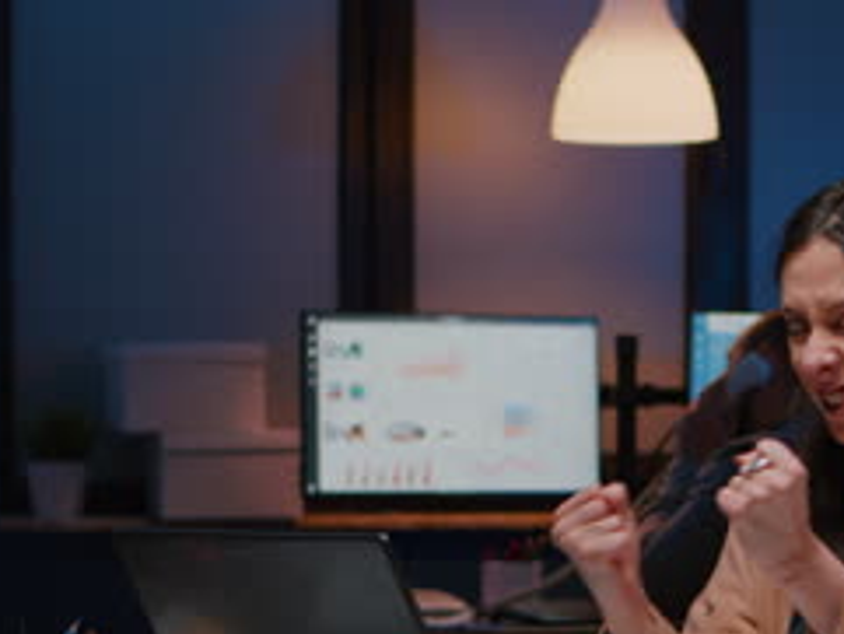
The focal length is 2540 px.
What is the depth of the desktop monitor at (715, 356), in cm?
558.2
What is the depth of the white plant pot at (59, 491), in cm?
564.8
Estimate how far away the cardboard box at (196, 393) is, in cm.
568.0
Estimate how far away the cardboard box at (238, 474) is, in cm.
565.2
